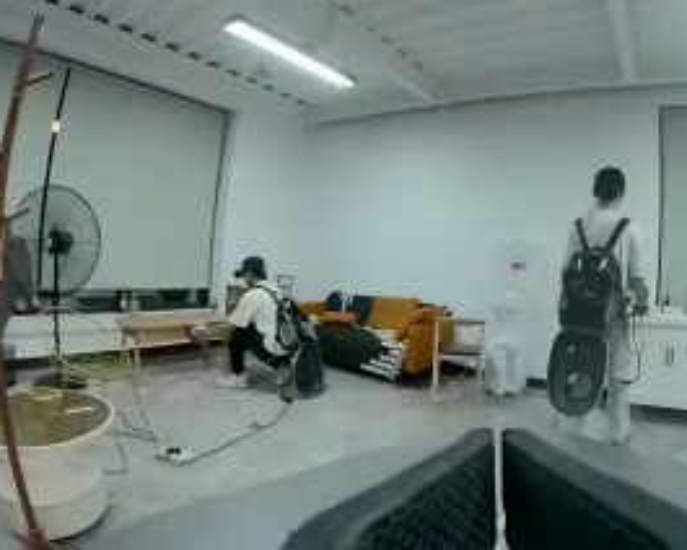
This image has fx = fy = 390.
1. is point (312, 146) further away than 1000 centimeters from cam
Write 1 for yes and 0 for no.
0
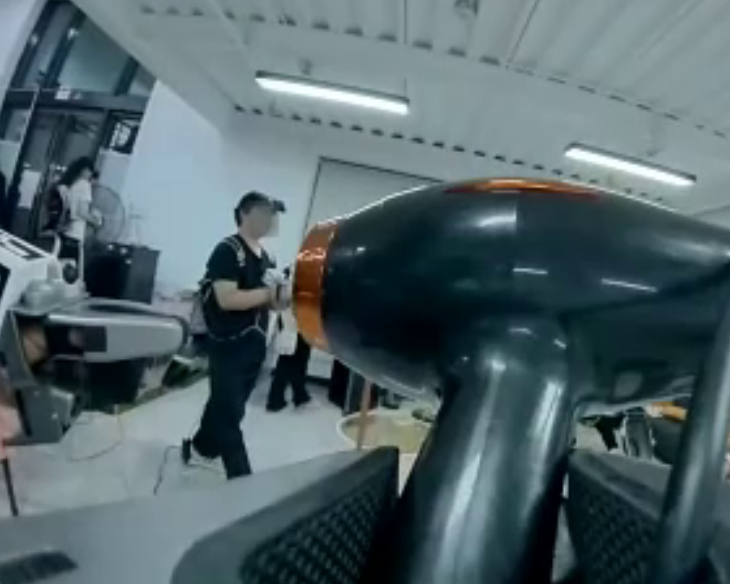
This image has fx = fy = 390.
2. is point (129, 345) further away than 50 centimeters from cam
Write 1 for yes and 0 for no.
0
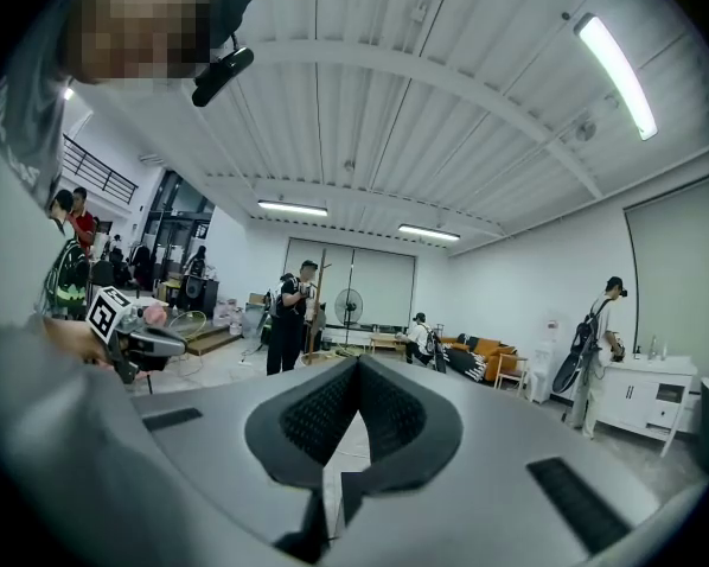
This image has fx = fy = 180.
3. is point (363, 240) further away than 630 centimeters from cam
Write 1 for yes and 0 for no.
0
